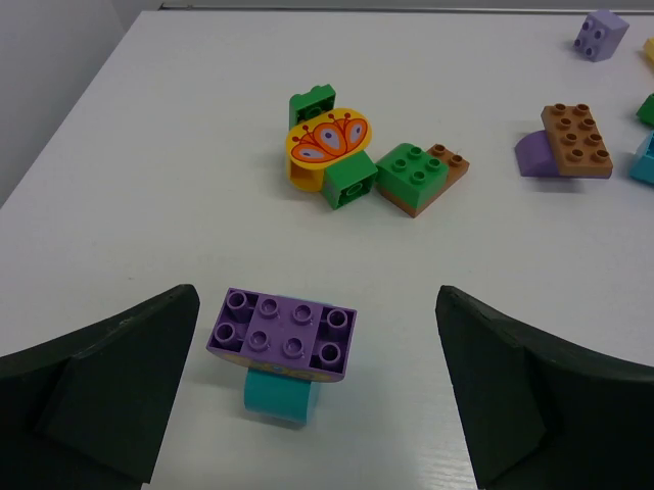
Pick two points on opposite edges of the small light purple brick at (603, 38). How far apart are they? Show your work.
True size ≈ 3.7 cm
Edge pixels: (582, 26), (617, 46)
Size in pixels = √((617 − 582)² + (46 − 26)²) = 40 px
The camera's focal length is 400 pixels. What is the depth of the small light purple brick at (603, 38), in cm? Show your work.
Distance = focal length × true size / size in pixels = 400 × 3.7 / 40 = 37.0 cm
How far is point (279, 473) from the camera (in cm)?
19.7
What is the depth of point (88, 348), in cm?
8.7
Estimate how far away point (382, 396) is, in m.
0.21
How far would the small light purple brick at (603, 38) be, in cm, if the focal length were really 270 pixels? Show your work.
Distance = focal length × true size / size in pixels = 270 × 3.7 / 40 = 25.0 cm
